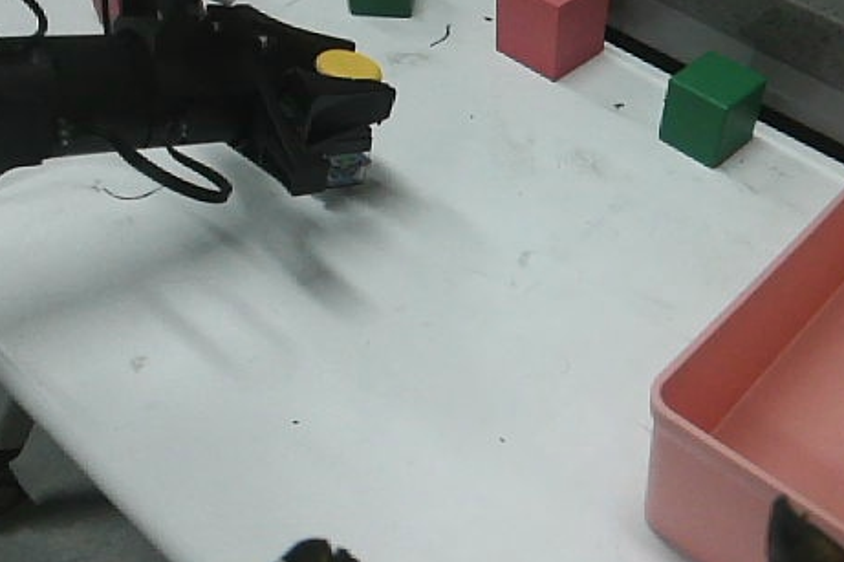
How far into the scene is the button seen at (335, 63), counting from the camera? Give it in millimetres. 502
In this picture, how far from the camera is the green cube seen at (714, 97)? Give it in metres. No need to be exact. 0.59
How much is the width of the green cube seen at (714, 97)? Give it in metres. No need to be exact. 0.07
